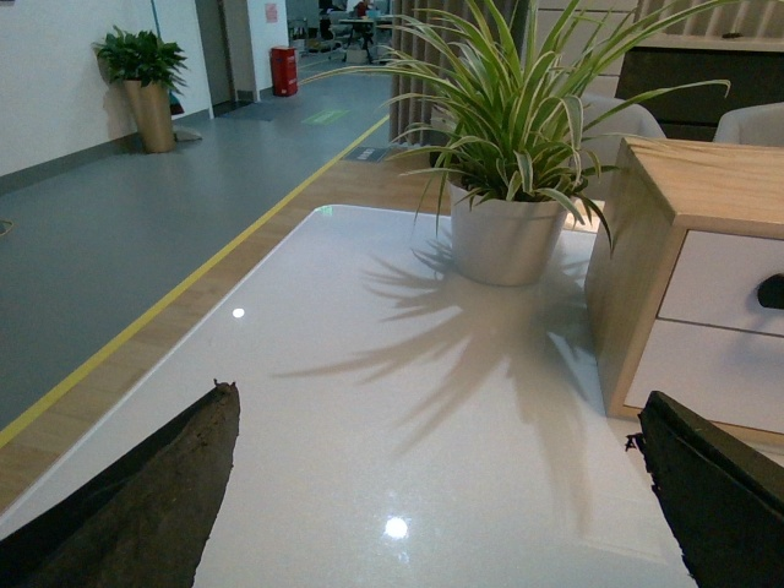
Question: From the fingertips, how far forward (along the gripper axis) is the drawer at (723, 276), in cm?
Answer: About 25 cm.

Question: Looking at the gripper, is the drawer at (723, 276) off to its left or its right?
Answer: Pretty sure it's right.

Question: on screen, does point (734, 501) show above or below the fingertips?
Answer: Point (734, 501) appears below the fingertips in the photo.

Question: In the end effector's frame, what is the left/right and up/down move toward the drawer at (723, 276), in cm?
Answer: It's 25 cm to the right and 10 cm down in the gripper's frame.

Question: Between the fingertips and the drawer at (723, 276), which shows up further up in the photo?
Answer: The drawer at (723, 276) is further up in the photo.

